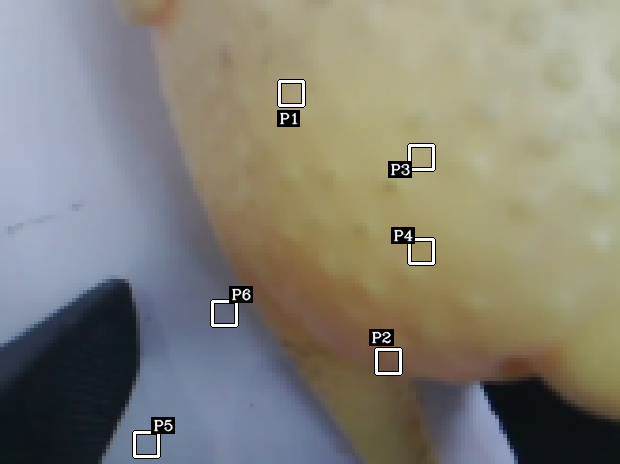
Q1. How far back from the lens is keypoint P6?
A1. ~12.0 centimetres

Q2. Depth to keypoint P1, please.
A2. ~6.2 centimetres

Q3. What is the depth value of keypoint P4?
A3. ~6.1 centimetres

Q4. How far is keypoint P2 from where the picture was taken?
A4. ~7.4 centimetres

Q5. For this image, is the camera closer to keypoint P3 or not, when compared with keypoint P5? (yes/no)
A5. yes

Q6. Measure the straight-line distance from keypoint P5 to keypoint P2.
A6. ~7.6 centimetres

